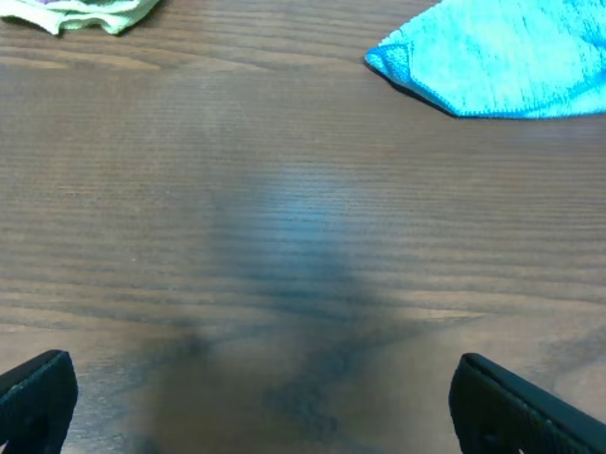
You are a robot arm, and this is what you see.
Query: If I want the fingers aimed exactly at the blue cloth at <510, 58>, how do I shift them without going forward?
A) right by 179 mm, then up by 53 mm
B) right by 179 mm, then down by 53 mm
C) left by 179 mm, then up by 53 mm
D) left by 179 mm, then down by 53 mm
Result: A)
Query: If the gripper moves 100 mm in the direction it points, is it still short of the blue cloth at <510, 58>, or not?
A) Yes
B) No
Result: A)
